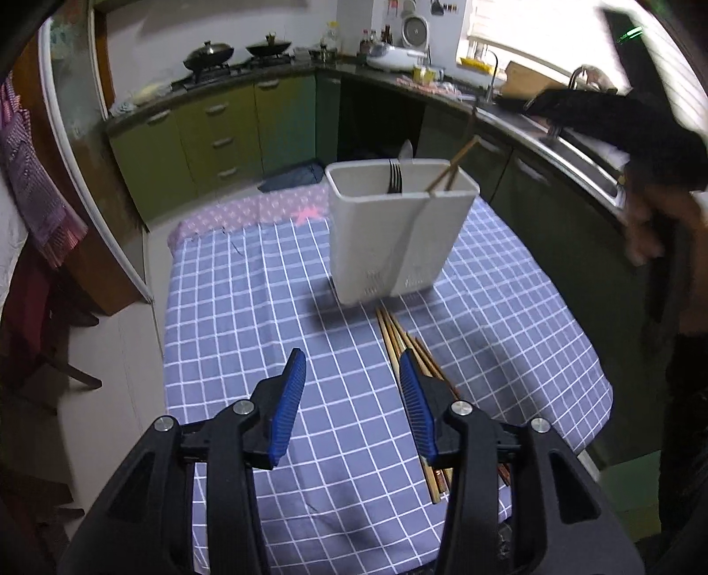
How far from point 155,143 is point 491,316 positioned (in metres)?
1.670

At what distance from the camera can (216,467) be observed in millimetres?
52

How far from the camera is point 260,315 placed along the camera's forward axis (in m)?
0.320

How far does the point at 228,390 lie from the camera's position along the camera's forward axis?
0.261 m

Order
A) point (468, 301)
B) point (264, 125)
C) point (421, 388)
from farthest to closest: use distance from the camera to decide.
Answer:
1. point (264, 125)
2. point (468, 301)
3. point (421, 388)

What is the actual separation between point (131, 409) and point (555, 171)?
1.796 metres

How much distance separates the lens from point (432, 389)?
0.293 feet

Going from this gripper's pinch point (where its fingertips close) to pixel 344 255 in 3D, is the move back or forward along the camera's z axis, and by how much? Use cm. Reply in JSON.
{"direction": "forward", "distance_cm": 13.1}

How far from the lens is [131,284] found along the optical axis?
3.347ft

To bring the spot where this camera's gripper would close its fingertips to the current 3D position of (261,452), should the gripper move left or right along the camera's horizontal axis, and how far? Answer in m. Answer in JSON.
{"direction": "left", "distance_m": 0.025}

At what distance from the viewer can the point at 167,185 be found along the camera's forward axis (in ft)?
4.211

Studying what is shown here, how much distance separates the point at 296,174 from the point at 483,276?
1718 millimetres

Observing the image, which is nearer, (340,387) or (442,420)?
(442,420)

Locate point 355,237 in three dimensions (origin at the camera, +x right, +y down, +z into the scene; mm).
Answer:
(4, -47, 242)

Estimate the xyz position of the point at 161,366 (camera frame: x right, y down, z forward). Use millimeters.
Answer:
(-827, 332, 946)

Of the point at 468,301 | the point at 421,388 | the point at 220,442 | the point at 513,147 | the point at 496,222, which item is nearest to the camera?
the point at 220,442

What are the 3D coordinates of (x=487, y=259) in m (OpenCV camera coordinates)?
(0.223, -0.049, 0.404)

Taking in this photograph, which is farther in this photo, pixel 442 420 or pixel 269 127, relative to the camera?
pixel 269 127

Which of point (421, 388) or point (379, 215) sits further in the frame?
point (379, 215)

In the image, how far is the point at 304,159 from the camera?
5.813 feet

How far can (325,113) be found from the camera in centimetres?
142.7

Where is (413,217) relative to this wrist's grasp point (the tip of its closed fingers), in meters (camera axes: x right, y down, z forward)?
(0.057, -0.101, 0.107)

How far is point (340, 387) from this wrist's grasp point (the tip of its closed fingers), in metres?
0.160

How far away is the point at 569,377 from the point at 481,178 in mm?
782

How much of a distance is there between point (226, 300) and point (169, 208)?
5.128 ft

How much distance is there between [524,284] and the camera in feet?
1.242

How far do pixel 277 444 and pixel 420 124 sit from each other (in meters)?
1.170
